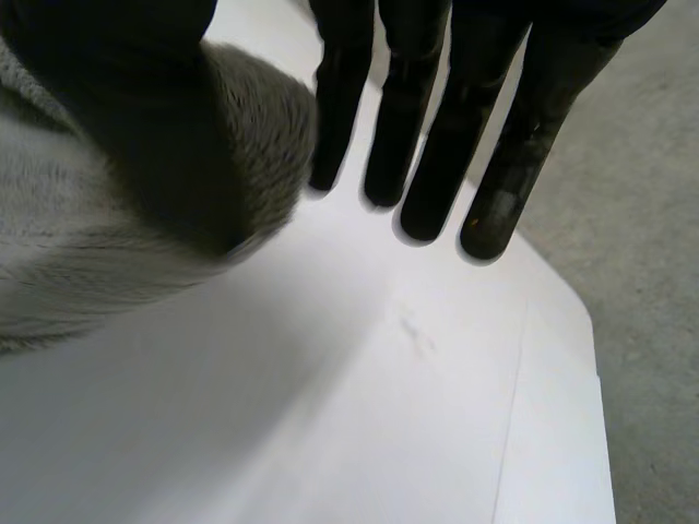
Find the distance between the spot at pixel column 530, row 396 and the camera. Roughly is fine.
388 millimetres
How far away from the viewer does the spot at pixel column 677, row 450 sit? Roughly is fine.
696 millimetres
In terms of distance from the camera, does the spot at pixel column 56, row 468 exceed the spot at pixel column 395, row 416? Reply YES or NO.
NO
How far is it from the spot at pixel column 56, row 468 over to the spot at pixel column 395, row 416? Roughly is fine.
182 millimetres
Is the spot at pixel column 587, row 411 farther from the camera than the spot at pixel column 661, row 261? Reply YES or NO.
NO
